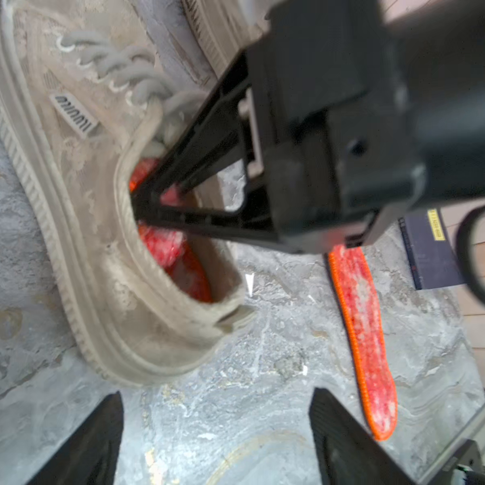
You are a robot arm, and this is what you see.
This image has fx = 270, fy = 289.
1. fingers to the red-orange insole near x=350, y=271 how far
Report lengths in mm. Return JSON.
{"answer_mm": 263}
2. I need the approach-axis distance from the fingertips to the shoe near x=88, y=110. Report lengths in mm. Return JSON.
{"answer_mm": 87}
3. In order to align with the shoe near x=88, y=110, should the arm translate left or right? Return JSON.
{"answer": "left"}
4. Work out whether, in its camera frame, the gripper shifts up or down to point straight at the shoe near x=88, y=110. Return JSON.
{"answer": "up"}
